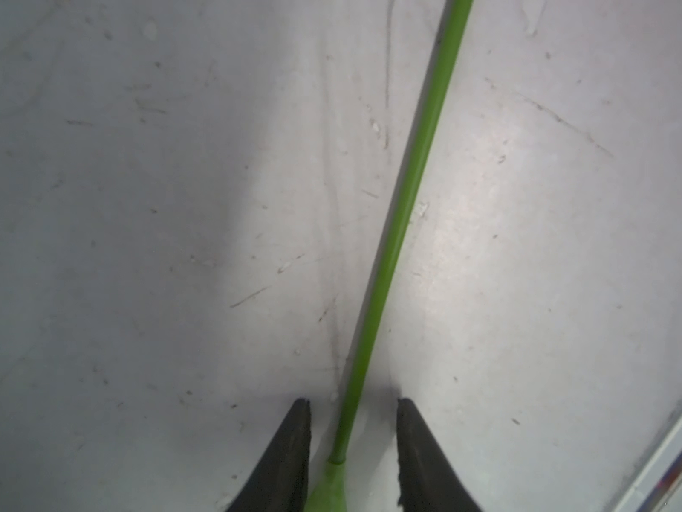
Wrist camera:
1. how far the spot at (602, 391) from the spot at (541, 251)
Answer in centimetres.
5.7 centimetres
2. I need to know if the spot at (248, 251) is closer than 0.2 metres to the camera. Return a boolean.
true
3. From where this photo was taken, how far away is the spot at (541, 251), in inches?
3.4 inches
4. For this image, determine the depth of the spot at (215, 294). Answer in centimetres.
9.0 centimetres
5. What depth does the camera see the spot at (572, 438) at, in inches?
4.0 inches
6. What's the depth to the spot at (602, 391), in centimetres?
9.7 centimetres
